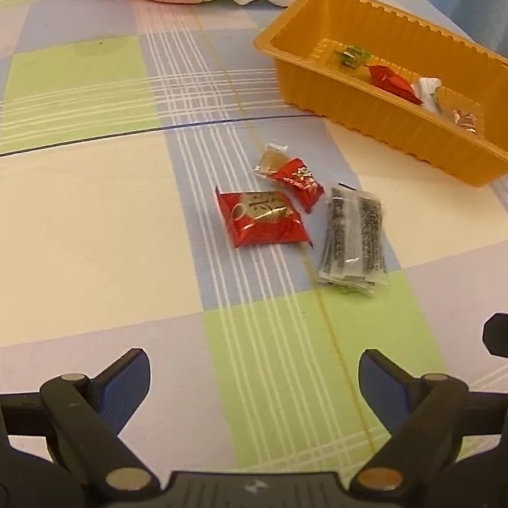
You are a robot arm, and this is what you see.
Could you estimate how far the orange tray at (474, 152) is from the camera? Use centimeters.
33.6 centimeters
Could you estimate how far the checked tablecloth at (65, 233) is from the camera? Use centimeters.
28.7 centimeters
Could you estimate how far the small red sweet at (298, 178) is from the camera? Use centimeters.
32.0 centimeters
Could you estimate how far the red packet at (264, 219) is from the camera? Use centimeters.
28.0 centimeters
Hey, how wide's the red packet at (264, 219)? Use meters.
0.036 meters
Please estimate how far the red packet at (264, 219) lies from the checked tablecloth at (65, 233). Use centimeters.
14.2 centimeters
